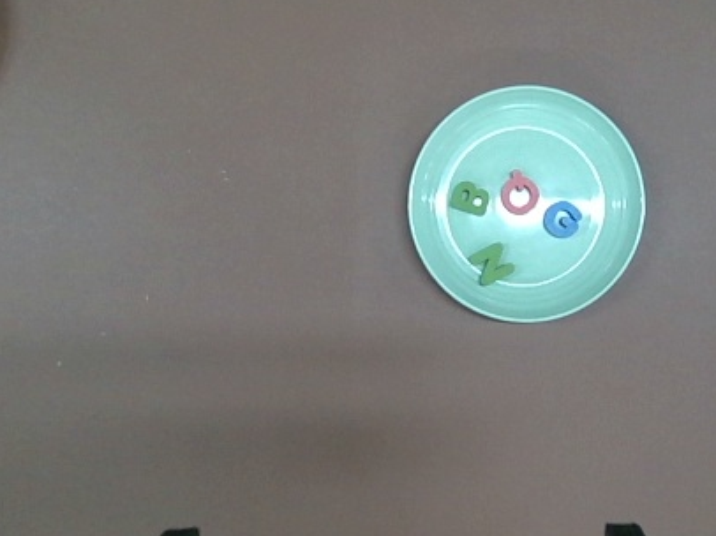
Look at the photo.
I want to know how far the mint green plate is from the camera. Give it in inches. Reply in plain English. The depth is 23.3 inches.
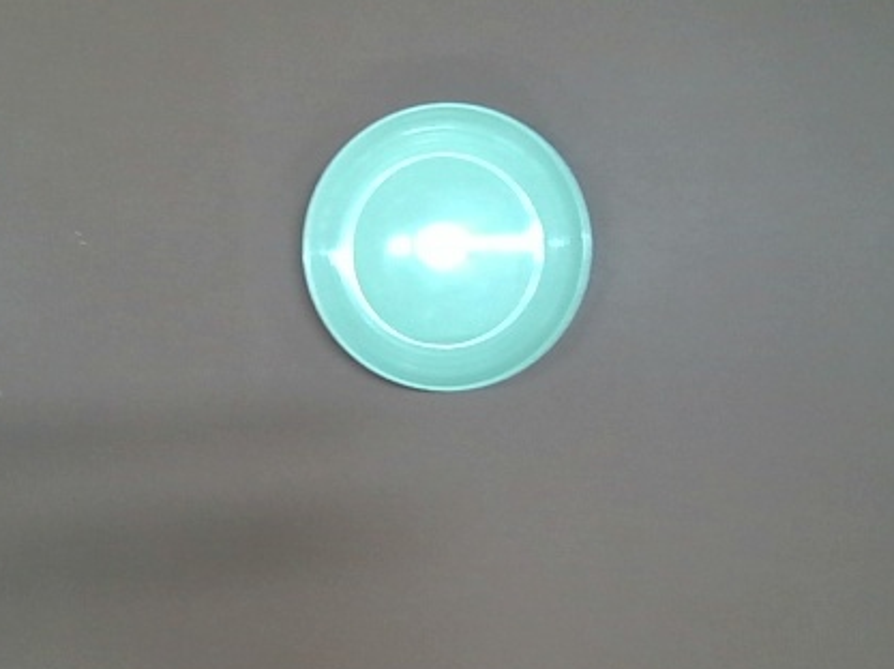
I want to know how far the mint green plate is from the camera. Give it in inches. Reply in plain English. The depth is 23.4 inches.
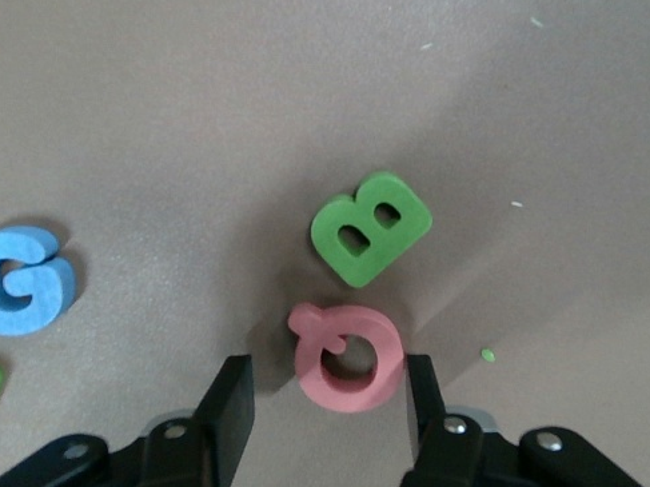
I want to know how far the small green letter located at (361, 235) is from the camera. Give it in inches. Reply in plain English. The depth is 5.9 inches.
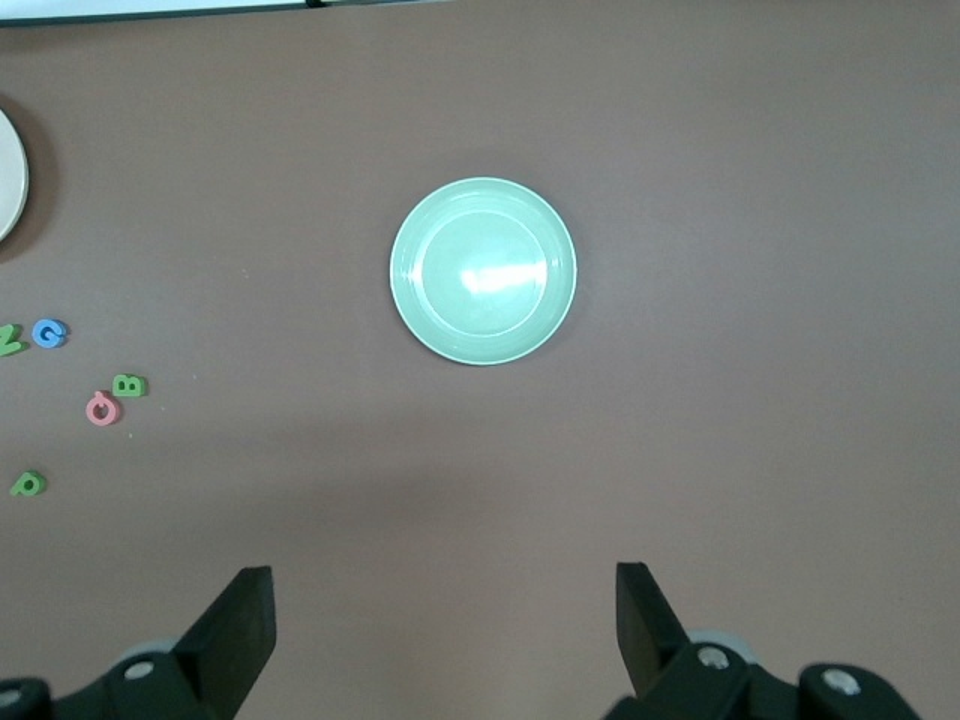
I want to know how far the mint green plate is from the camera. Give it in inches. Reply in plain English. The depth is 25.1 inches.
